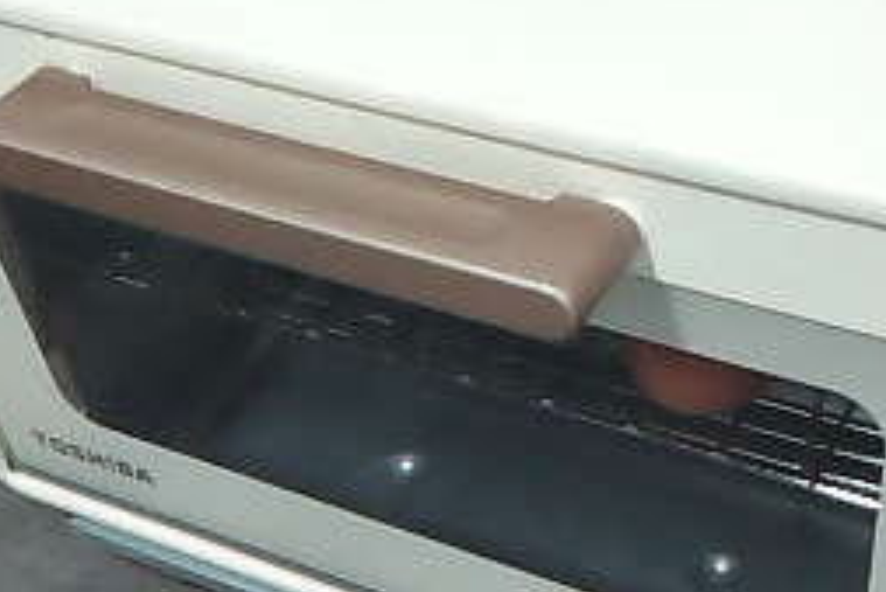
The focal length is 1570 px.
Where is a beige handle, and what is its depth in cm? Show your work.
Position in the image: (295, 204)
Edges: (281, 264), (311, 145)
Span in pixels = √((311 - 281)² + (264 - 145)²) = 123 px
Physical span ≈ 2.3 cm
Distance from the camera = focal length × physical span / span in pixels = 1570 × 2.3 / 123 = 29.4 cm
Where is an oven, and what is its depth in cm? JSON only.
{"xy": [754, 19], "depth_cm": 28.2}
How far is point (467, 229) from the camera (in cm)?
27.2
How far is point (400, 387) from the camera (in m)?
0.492
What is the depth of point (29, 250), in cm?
41.0
